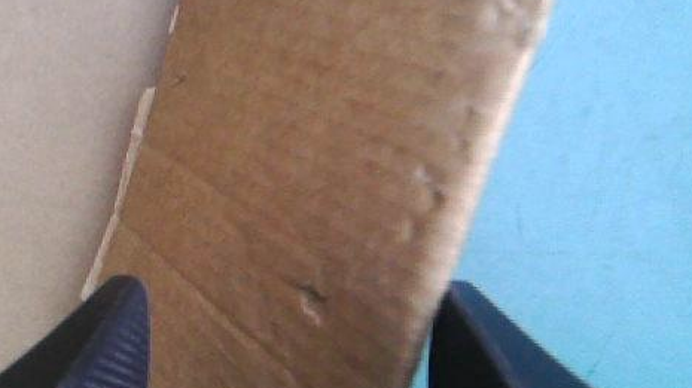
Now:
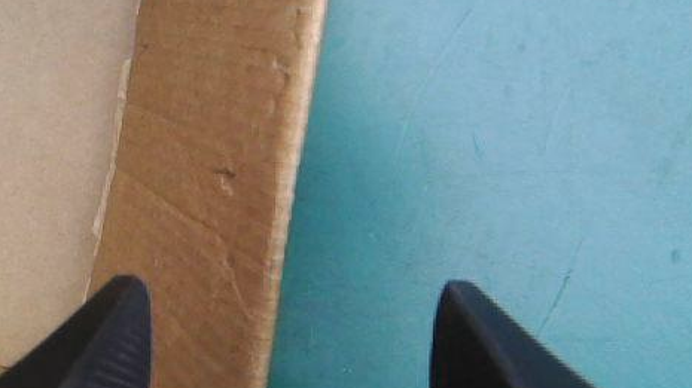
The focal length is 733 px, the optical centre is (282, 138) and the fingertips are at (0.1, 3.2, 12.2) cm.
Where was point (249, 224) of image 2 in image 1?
[348, 377]
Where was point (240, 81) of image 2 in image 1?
[351, 178]
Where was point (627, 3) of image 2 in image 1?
out of view
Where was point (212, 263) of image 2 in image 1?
out of view
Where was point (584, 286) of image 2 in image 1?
[607, 381]
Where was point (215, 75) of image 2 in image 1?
[305, 155]
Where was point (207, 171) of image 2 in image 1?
[278, 280]
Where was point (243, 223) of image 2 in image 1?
[336, 372]
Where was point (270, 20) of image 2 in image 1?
[416, 109]
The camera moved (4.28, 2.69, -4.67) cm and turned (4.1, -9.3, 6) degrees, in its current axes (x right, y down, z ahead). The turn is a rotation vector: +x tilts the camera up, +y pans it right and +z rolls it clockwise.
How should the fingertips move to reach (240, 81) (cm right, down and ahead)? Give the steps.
Same point in image 1: (351, 178)
Lens distortion: small
Corrected for the turn = (351, 178) rotated by (-4.1, 9.3, -6) degrees = (481, 219)
Disparity in x = 481 - 240 = 241 px
Pixels from centre = 481 - 282 = 199 px
Depth = (focal length · move right - pixels from centre · move ahead) / disparity = (733 · 4.28 - 199 · (-4.67)) / 241 = (3137.24 - (-929.33)) / 241 = 4066.57 / 241 = 16.9 cm
Right of the camera = (x - centre x) · depth / focal length = (240 - 282) · 16.9 / 733 = -1.0 cm
Down from the camera = (y - centre y) · depth / focal length = (81 - 138) · 16.9 / 733 = -1.3 cm
Offset = (right, down, depth) - fingertips = (-1.0, -1.3, 16.9) - (0.1, 3.2, 12.2) = (-1.1, -4.5, 4.7) cm
Is that point where the fingertips would close? no
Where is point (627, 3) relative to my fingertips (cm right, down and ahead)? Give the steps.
Same point in image 1: out of view, so can't triangulate
Depth ≈ 24.7 cm
Right of the camera = (x - centre x) · depth / focal length = (627 - 282) · 24.7 / 733 = 11.6 cm
Down from the camera = (y - centre y) · depth / focal length = (3 - 138) · 24.7 / 733 = -4.5 cm
Offset = (right, down, depth) - fingertips = (11.6, -4.5, 24.7) - (0.1, 3.2, 12.2) = (11.5, -7.7, 12.5) cm
Is that point where the fingertips would close? no
